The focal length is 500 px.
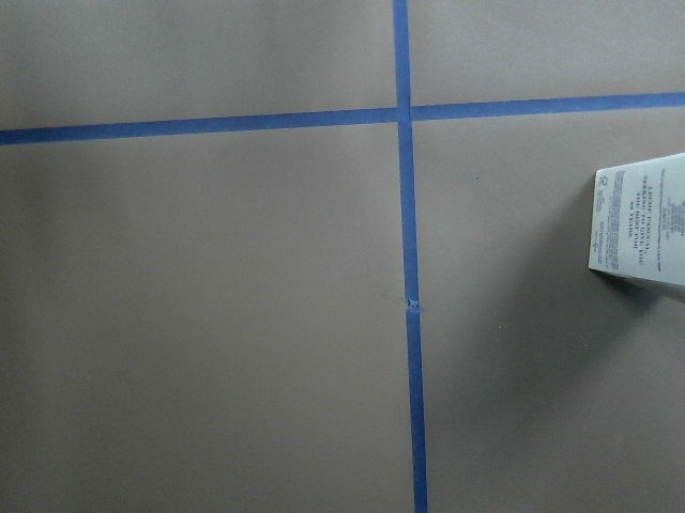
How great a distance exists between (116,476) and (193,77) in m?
0.294

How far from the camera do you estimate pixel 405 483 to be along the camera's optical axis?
37.0cm

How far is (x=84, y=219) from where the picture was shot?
13.74 inches

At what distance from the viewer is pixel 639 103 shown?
34.4 centimetres

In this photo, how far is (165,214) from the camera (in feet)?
1.145

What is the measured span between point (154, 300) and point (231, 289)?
0.182 feet

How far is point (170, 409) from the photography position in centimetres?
36.3

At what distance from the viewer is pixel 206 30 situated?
0.337 meters

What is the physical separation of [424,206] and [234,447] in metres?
0.223

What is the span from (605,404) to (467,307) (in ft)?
0.415

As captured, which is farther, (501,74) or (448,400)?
(448,400)

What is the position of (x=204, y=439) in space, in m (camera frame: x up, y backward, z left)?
(-0.133, -0.366, 0.101)

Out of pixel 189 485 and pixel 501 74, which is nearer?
pixel 501 74

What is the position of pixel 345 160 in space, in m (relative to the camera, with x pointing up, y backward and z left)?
(0.069, -0.346, -0.001)

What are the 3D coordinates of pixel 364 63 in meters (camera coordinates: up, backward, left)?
(0.134, -0.340, -0.015)

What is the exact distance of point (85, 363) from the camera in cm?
35.9

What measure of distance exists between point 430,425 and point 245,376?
0.460 ft

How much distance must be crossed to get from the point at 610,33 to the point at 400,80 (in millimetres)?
147

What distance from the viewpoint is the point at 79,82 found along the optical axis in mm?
340

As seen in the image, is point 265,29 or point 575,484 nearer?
point 265,29

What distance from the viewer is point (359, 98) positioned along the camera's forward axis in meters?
0.342
